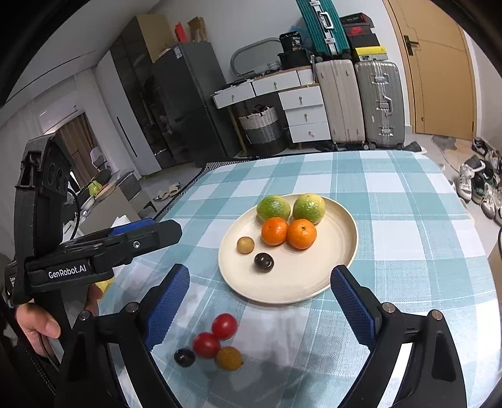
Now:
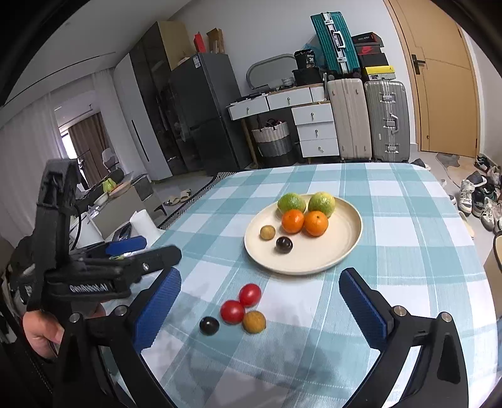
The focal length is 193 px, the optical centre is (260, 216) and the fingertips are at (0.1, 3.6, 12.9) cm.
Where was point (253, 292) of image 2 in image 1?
[228, 324]
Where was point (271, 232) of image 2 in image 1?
[249, 245]
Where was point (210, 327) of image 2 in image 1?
[185, 360]
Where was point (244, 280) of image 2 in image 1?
[220, 305]
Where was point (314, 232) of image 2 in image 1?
[299, 245]
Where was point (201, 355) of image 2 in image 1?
[179, 387]
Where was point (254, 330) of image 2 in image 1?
[229, 367]
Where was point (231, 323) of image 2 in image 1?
[205, 357]
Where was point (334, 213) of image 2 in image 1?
[324, 218]
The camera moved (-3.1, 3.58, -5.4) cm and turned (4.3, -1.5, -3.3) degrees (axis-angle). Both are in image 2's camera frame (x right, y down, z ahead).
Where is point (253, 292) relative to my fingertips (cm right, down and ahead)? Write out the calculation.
Match in image 1: (228, 324)
Lens distortion: too large to triangulate
Depth: about 22.9 cm
Right of the camera: about -0.9 cm
Down from the camera: about 9.5 cm
Offset = (right, down, depth) - fingertips = (-0.9, 9.5, 22.9) - (0.1, 3.6, 12.9) = (-1.0, 5.9, 10.0) cm
Between the fingers? no
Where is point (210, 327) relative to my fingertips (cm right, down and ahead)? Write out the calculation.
Match in image 1: (185, 360)
Lens distortion: too large to triangulate
Depth: about 20.3 cm
Right of the camera: about -6.2 cm
Down from the camera: about 13.6 cm
Offset = (right, down, depth) - fingertips = (-6.2, 13.6, 20.3) - (0.1, 3.6, 12.9) = (-6.3, 10.0, 7.4) cm
Between the fingers? no
